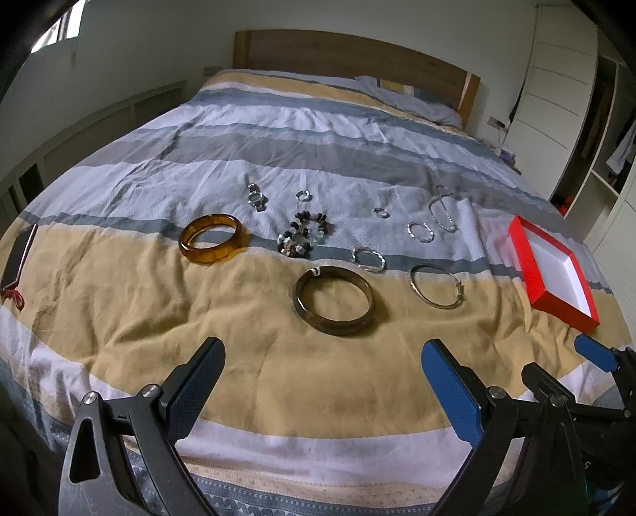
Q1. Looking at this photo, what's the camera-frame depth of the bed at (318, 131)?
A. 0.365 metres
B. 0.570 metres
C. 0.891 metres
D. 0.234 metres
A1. B

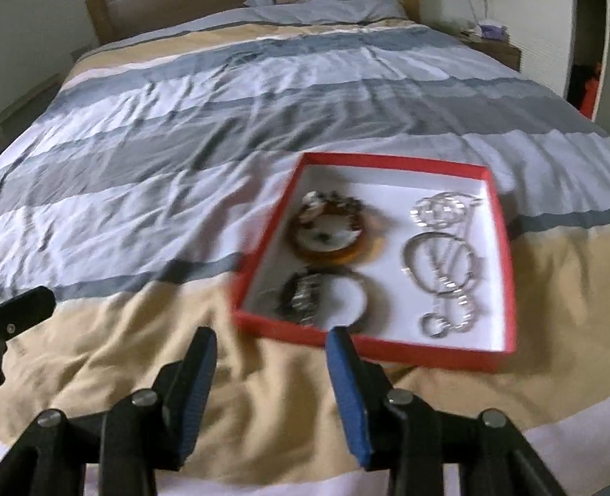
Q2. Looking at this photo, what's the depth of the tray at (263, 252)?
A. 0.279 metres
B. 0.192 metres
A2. A

